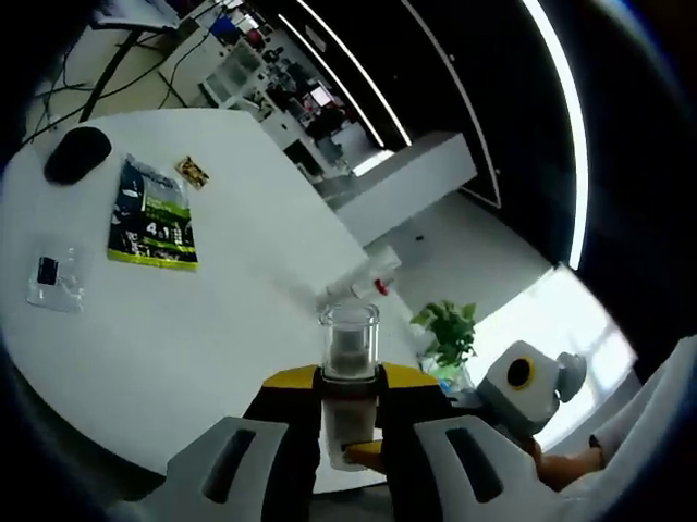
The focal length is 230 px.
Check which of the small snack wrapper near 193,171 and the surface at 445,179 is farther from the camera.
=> the surface at 445,179
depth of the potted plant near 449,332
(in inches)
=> roughly 40 inches
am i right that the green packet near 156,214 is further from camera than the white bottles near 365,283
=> no
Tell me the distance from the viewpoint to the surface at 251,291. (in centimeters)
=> roughly 30 centimeters
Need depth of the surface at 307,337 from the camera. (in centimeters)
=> roughly 36 centimeters
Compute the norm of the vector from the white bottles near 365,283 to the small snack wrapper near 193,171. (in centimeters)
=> roughly 38 centimeters
